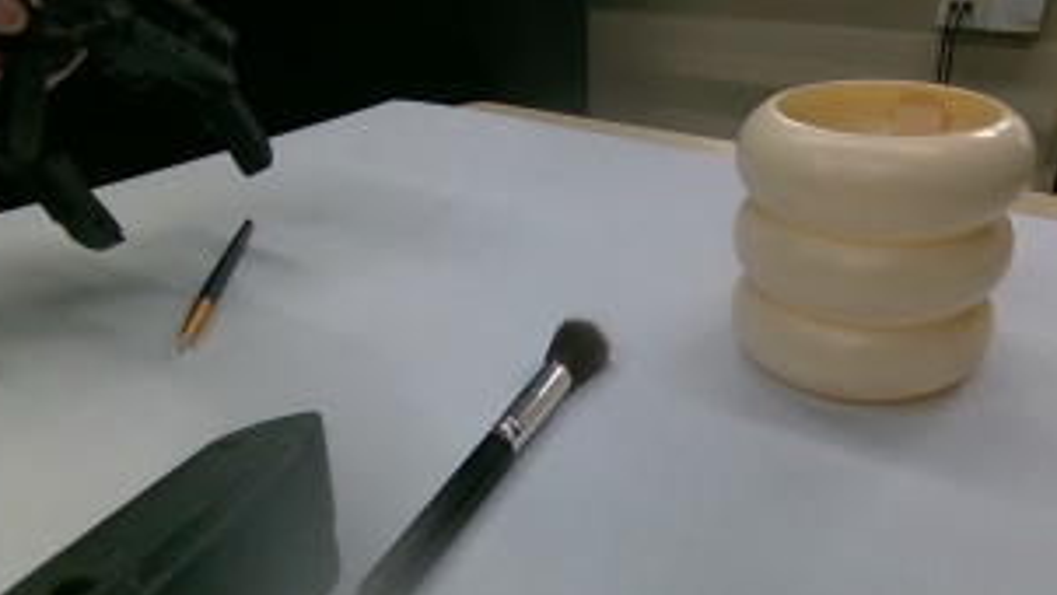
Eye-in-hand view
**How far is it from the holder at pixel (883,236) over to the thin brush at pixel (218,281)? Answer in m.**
~0.322 metres

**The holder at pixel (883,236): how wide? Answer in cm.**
Somewhere near 9.6 centimetres.

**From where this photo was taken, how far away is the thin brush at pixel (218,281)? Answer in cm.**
Approximately 38.3 centimetres.

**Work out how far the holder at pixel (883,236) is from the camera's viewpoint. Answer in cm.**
Roughly 24.7 centimetres from the viewpoint.

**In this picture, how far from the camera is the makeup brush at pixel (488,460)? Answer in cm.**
Around 25.5 centimetres.

